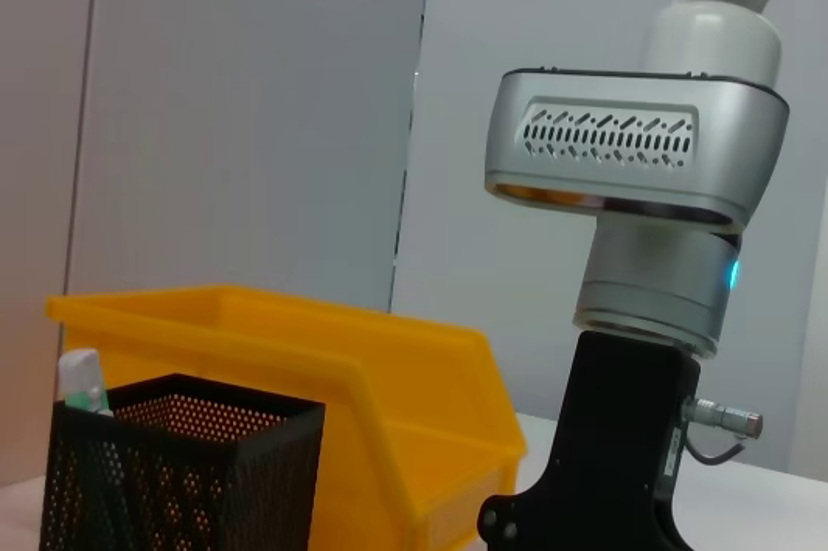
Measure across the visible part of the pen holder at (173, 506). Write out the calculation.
Physical size ≈ 9.7 cm
Opposite edges: (45, 487), (311, 514)
Size in the image = √((311 - 45)² + (514 - 487)²) = 267 px
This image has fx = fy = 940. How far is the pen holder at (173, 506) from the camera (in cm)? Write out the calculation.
Depth = focal length × physical size / size in the image = 940 × 9.7 / 267 = 34.1 cm
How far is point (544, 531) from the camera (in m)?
0.346
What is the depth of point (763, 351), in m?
0.898
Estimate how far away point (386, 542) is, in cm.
41.4
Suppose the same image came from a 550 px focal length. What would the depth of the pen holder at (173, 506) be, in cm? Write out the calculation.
Depth = focal length × physical size / size in the image = 550 × 9.7 / 267 = 20.0 cm
